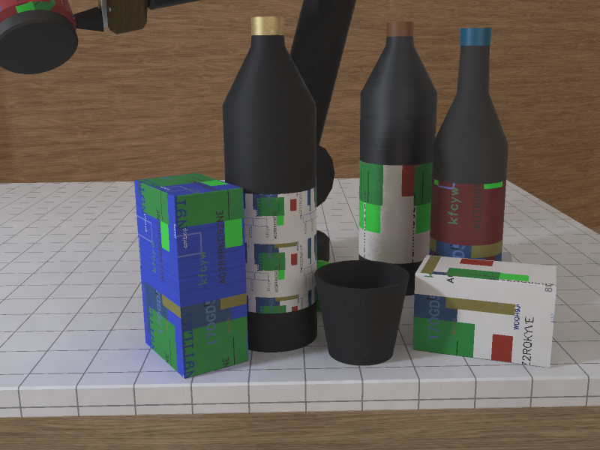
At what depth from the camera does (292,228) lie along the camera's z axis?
64.5 cm

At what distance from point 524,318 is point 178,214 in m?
0.32

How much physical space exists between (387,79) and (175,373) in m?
0.39

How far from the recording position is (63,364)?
649mm

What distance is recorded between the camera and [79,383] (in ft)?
2.01

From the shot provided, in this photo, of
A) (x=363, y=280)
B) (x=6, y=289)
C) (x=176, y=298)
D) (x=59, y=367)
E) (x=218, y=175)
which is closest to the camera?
(x=176, y=298)

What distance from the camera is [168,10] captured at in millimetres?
3173

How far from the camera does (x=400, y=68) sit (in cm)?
77.0

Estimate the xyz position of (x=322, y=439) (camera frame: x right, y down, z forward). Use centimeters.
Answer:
(7.3, 68.1, 221.8)

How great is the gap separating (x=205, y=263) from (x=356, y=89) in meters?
3.21

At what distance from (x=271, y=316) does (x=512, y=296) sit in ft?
0.73

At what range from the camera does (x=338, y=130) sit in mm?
3709

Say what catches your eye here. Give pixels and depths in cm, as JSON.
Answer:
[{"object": "box", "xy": [485, 310], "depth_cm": 63.8}]

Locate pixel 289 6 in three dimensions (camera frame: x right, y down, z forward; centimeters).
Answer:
(-5.4, -107.7, 343.2)

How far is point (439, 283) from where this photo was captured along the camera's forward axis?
25.47 inches

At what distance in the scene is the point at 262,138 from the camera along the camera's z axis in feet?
2.04

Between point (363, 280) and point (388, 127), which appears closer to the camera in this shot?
point (363, 280)

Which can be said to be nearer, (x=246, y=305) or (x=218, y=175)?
(x=246, y=305)
